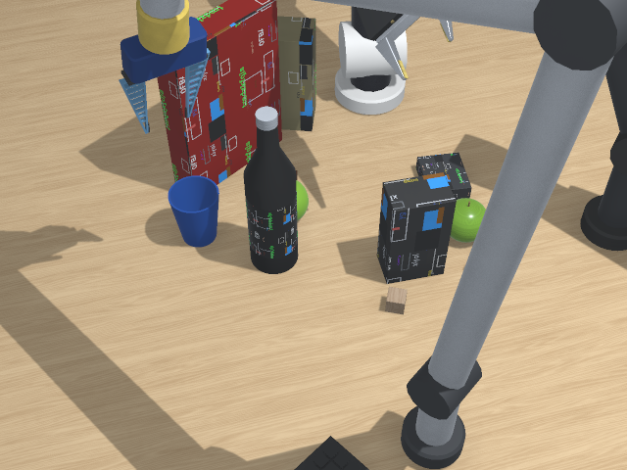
The actual distance between the block at column 396, row 301 and the box at column 414, row 227 is close to 0.1 meters.
The actual distance between point column 463, row 346 and point column 38, row 11 is close to 1.3 meters.
The actual distance between point column 401, row 250 and point column 581, row 239 is close to 0.3 meters.
